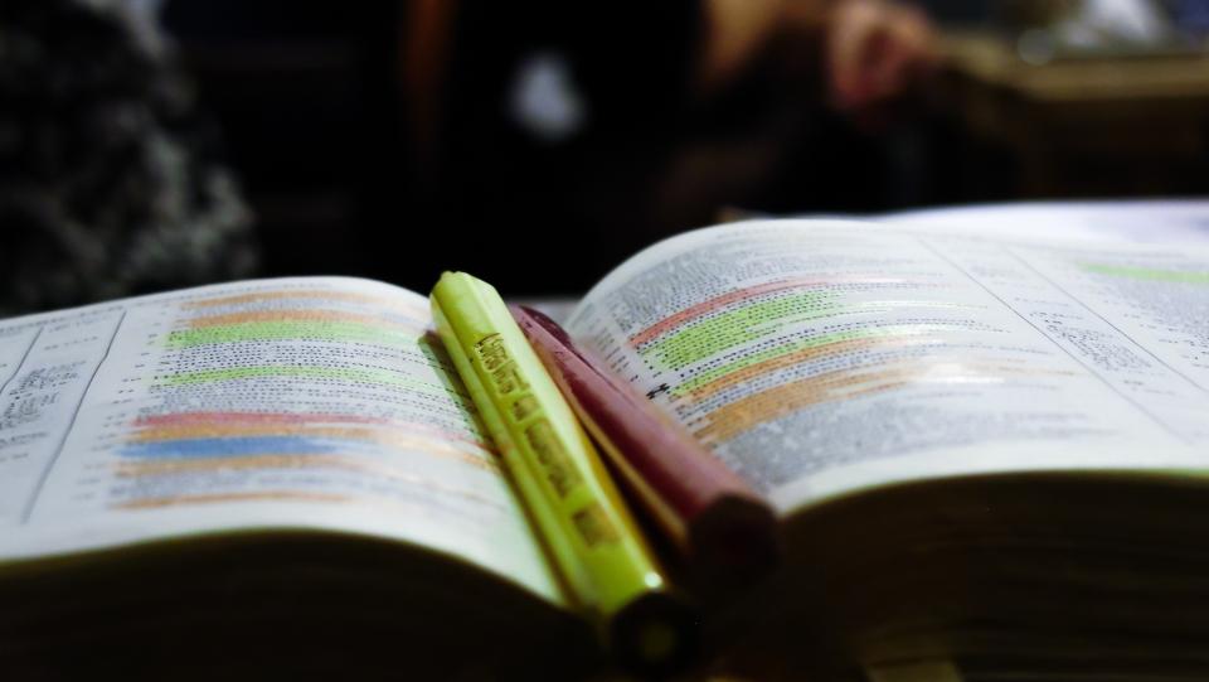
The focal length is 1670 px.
Check whether the width of the red marker at <661, 463> is under 3 cm.
Yep

